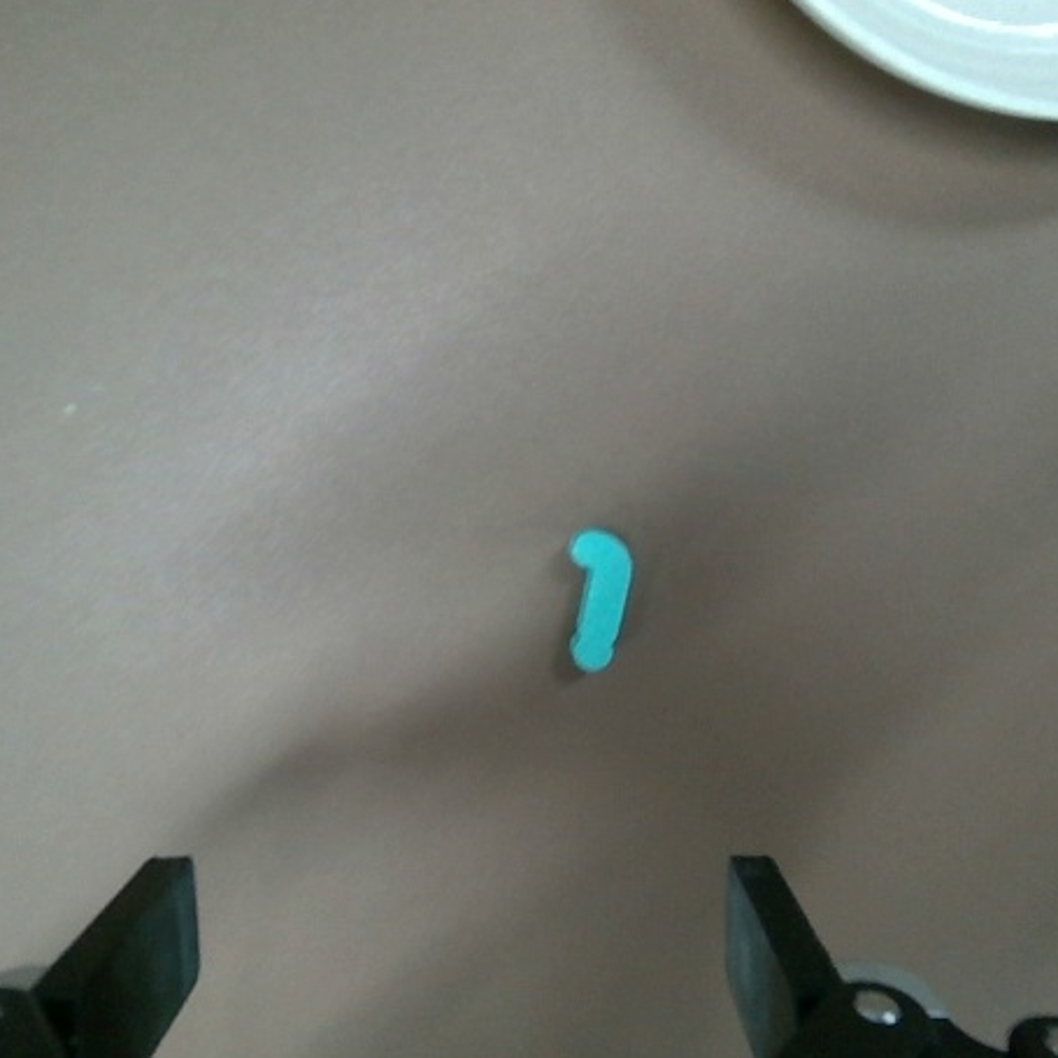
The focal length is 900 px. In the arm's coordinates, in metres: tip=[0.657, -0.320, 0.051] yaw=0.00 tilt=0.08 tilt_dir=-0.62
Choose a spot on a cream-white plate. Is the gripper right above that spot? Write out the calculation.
Cream-white plate: pixel (1038, 43)
Going straight down, the gripper lands at: (464, 753)
Gap right in the picture ≈ 0.141 m
Gap up in the picture ≈ 0.168 m
Picture right, in the arm's axes = (cos(yaw), sin(yaw)) = (cos(0.00), sin(0.00)) = (1.000, 0.000)
Picture up, in the arm's axes = (-sin(yaw), cos(yaw)) = (0.000, 1.000)
Move = gap right · picture right + gap up · picture up = 0.141 · (1.000, 0.000) + 0.168 · (0.000, 1.000) = (0.141, 0.168) m
Goal = tip + move = (0.657, -0.320) + (0.141, 0.168) = (0.798, -0.152) m
Distance to move = √(0.141² + 0.168²) = 0.219 m
Lined up (within 0.02 m)? 0.219 ≥ 0.02, so no
